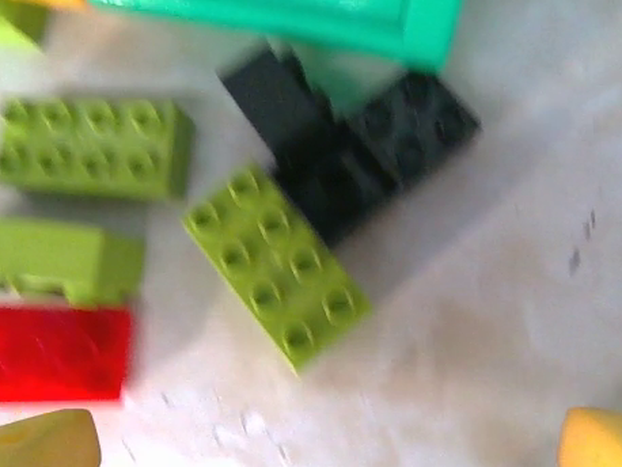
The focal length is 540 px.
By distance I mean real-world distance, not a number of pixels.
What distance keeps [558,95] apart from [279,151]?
10.2 cm

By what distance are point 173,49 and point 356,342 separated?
0.130 metres

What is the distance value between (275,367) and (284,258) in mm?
42

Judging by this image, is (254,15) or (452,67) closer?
(254,15)

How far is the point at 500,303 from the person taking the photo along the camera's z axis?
0.177 meters

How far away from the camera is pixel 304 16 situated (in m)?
0.164

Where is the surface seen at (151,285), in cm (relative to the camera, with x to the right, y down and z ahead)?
(-5.7, 1.9, 19.4)

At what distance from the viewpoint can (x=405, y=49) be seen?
0.161 m

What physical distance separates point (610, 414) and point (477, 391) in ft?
0.304

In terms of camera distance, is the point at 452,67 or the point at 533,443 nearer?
the point at 533,443

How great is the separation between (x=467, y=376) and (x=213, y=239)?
9.5cm

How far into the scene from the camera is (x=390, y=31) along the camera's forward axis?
15.9cm

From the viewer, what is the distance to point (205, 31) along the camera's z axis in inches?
8.09

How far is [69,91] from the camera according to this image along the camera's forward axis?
21.0cm

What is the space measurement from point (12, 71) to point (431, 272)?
18.1cm

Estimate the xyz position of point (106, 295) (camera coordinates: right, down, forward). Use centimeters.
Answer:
(-6.7, 2.0, 17.6)

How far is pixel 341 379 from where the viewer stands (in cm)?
18.1

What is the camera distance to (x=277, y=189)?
0.555 ft

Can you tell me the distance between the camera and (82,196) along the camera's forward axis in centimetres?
20.2

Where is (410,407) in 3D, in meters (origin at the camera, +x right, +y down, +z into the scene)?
(0.033, 0.058, 0.176)
